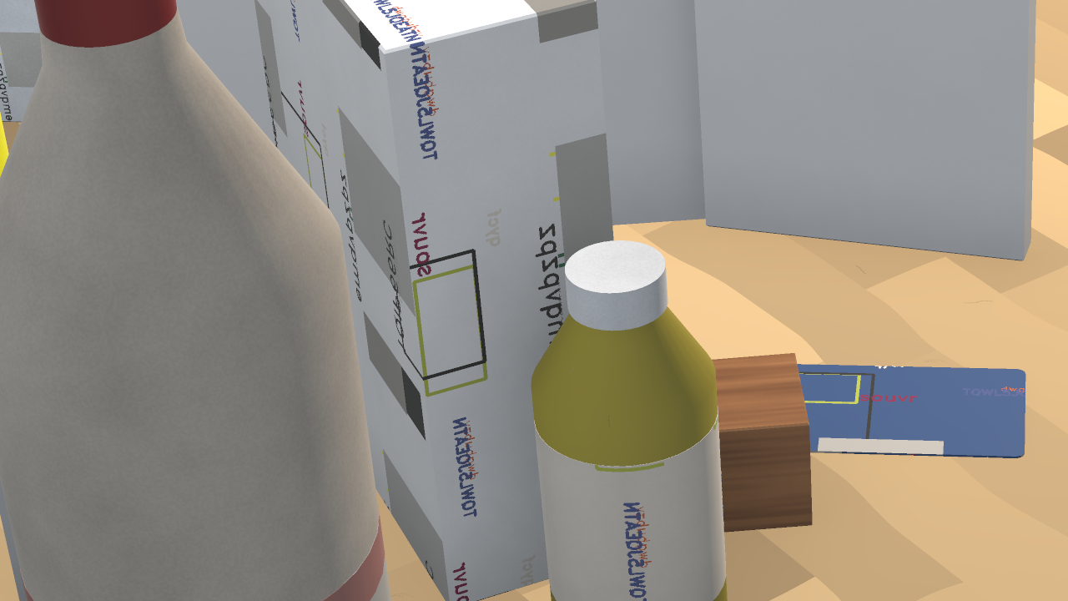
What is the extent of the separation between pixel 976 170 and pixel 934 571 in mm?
197

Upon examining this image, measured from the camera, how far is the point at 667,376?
2.641 feet

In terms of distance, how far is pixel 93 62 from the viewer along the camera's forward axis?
1.903 ft

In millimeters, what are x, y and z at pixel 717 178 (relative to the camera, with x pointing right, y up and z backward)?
(71, 48, -1057)

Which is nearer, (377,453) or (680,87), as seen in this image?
(377,453)

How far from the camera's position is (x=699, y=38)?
1.027 meters

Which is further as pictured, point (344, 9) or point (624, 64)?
point (624, 64)

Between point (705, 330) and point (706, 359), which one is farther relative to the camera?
point (705, 330)

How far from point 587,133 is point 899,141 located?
24.1 cm

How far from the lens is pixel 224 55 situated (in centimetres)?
104.2

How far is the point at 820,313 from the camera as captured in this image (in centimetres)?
101.5

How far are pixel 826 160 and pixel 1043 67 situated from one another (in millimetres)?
176

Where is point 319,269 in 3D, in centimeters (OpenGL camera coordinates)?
(-4.8, 0.7, -60.9)

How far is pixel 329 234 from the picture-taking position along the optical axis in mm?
620

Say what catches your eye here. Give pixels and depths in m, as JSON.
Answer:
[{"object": "bottle", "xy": [628, 439], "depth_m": 0.804}]

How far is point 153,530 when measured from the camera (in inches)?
24.02

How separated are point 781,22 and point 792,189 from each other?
0.234 ft

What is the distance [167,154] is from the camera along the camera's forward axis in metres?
0.586
